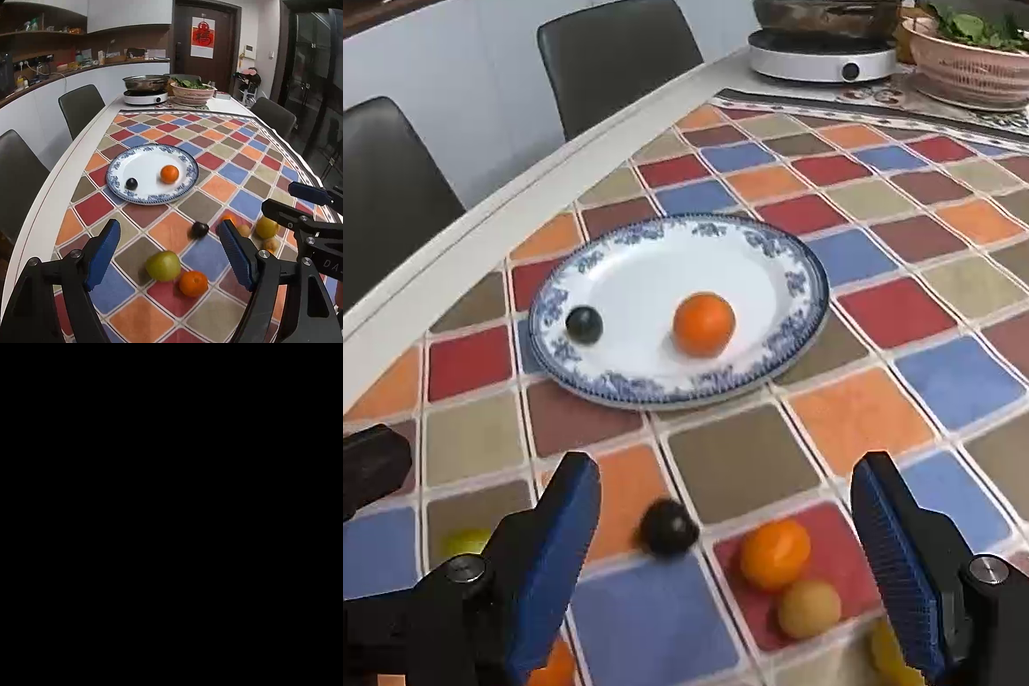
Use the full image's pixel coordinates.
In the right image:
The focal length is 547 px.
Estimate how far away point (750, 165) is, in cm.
57.0
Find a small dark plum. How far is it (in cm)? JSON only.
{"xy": [583, 325], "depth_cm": 35.7}
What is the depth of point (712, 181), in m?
0.549
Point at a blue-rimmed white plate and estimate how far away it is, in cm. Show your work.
Pixel: (789, 274)
Edge pixels: (528, 331), (828, 294)
Size in pixels = √((828 - 528)² + (331 - 294)²) = 302 px
Real size ≈ 21.2 cm
Distance from the camera = focal length · real size / size in pixels = 547 · 21.2 / 302 = 38.4 cm
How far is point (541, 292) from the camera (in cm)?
40.0
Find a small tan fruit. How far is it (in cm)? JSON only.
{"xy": [808, 608], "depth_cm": 20.4}
